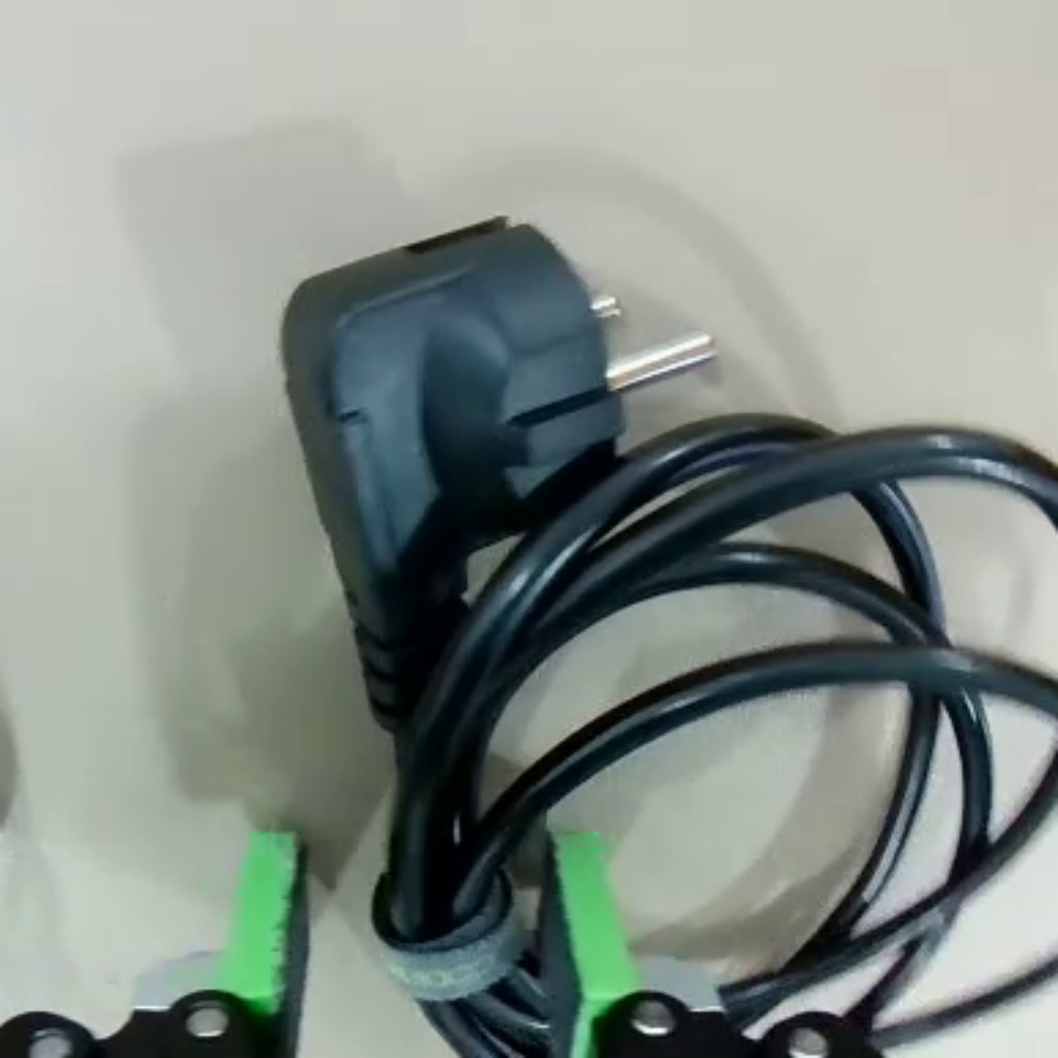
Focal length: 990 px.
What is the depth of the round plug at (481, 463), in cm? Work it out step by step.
True span ≈ 3.6 cm
Edges: (317, 508), (625, 424)
Span in pixels = √((625 - 317)² + (508 - 424)²) = 319 px
Distance = focal length · true span / span in pixels = 990 · 3.6 / 319 = 11.2 cm
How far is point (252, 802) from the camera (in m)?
0.153
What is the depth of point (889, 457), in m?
0.104
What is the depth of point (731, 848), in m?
0.166
